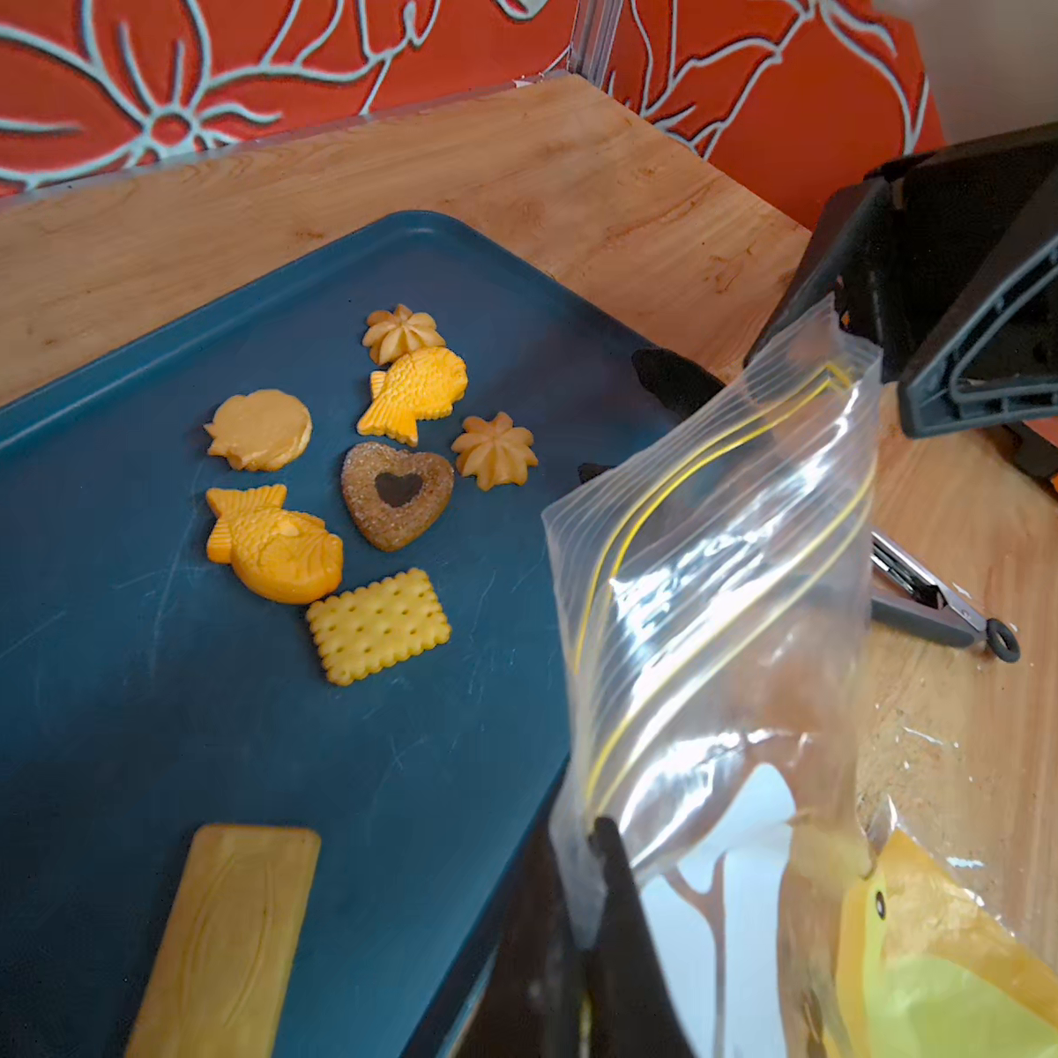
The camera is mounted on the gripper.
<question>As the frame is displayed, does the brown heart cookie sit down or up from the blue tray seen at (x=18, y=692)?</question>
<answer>up</answer>
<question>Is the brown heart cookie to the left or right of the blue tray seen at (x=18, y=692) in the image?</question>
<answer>right</answer>
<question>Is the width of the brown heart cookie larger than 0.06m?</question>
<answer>no</answer>
